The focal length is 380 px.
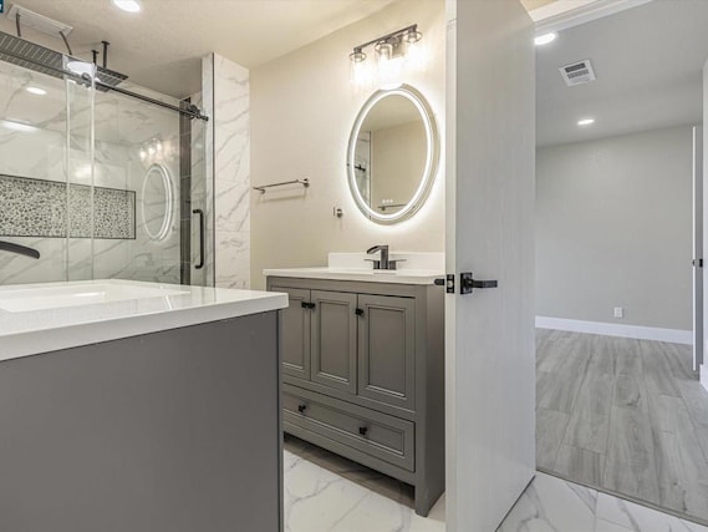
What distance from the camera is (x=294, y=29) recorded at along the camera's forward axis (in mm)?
2447

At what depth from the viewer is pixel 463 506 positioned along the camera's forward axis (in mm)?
1217

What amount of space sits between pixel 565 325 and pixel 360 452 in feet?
14.2

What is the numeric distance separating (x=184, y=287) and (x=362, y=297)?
0.85m

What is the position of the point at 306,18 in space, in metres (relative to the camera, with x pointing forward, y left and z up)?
(2.33, 0.29, 1.51)

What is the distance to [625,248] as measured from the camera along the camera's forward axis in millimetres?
4696

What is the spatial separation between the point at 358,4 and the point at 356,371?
204cm

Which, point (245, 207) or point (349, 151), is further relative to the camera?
point (245, 207)

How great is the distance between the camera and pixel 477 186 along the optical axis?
4.23 feet

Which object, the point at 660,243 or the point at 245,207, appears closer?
the point at 245,207

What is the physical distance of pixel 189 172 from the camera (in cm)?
301

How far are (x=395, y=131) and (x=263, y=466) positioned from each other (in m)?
1.90

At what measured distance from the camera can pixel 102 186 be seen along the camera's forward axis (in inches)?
107

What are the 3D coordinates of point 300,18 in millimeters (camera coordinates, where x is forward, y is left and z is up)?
(2330, 328, 1515)

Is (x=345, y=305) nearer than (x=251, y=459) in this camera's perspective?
No

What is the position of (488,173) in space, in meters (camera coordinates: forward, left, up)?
(1.37, -0.48, 0.33)

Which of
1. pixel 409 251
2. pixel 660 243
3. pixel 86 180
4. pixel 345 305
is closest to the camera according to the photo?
pixel 345 305

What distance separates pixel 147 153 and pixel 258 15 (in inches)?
53.2

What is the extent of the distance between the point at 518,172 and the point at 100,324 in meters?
1.58

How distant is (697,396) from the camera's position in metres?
2.73

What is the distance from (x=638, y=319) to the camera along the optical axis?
461 centimetres

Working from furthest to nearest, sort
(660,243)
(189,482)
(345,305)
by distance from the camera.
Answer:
(660,243)
(345,305)
(189,482)

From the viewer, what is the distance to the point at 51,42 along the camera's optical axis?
8.60 ft
